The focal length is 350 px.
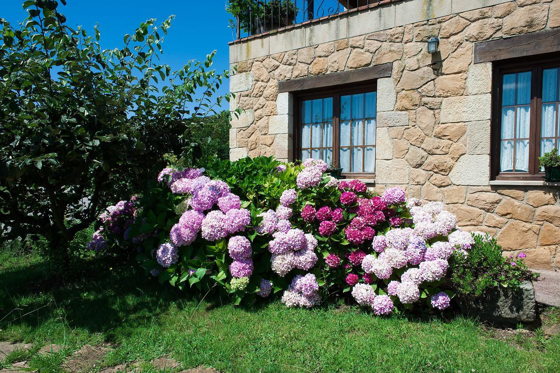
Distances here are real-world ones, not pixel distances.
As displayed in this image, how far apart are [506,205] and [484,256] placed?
169cm

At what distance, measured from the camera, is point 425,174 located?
15.5ft

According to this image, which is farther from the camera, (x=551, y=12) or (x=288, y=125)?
(x=288, y=125)

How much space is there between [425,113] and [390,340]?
3.23 m

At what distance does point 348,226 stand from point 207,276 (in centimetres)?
138

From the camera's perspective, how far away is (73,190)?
409cm

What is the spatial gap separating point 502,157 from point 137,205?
443 centimetres

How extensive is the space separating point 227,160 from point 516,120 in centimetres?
359

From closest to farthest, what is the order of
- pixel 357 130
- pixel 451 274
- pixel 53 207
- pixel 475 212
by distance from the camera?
pixel 451 274, pixel 53 207, pixel 475 212, pixel 357 130

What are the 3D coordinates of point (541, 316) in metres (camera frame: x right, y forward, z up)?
(2.19, 2.95, -1.09)

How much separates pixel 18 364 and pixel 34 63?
7.01 feet

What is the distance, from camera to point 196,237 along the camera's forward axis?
3322 mm

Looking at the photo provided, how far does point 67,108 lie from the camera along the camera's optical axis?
3.20m

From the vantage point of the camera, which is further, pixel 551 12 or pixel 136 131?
pixel 551 12

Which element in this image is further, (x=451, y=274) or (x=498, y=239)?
(x=498, y=239)

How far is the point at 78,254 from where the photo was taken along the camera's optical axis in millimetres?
4336

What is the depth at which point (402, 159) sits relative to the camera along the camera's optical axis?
4883mm

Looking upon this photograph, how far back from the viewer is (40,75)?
9.45ft

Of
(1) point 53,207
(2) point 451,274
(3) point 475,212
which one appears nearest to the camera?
(2) point 451,274

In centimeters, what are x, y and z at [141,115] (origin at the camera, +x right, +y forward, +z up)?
(-149, 378, 76)

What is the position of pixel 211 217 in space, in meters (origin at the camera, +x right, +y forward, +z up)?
(-0.61, 3.12, -0.28)

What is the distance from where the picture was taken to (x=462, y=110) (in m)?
4.45

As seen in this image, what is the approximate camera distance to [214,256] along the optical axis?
320 cm
